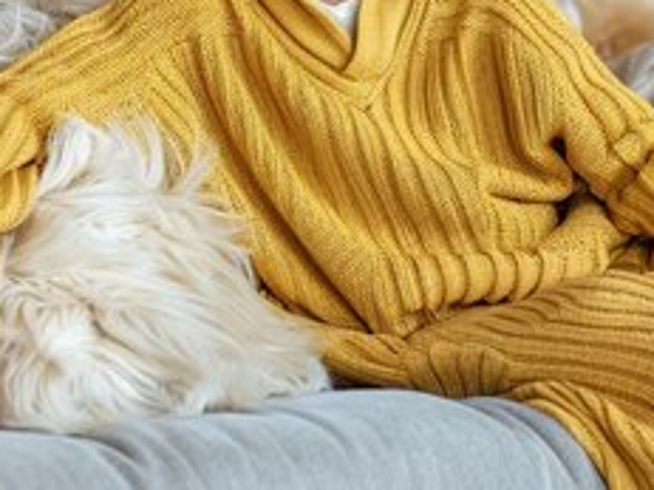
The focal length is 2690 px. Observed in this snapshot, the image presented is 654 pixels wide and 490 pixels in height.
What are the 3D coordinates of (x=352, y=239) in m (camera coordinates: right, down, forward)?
(0.02, 0.00, 2.24)

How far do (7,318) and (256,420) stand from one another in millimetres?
215

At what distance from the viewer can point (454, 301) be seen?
224cm

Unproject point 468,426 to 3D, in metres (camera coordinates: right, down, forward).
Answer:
(0.11, 0.13, 2.01)

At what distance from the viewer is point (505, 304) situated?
224 cm

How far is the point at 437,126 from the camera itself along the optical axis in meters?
2.29

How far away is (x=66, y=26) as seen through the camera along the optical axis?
89.1 inches

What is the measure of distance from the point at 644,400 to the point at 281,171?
396 mm

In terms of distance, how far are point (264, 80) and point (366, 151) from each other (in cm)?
11

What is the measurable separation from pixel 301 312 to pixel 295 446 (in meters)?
0.34

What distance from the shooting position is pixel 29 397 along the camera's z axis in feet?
6.62

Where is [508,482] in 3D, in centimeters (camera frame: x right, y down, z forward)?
(13, 17, 197)

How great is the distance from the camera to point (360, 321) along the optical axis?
2.25 meters

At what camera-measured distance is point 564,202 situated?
233 centimetres

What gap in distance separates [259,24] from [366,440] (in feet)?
1.50

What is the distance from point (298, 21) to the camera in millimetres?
2265

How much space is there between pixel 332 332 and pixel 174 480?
38 centimetres

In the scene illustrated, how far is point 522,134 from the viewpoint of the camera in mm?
2281
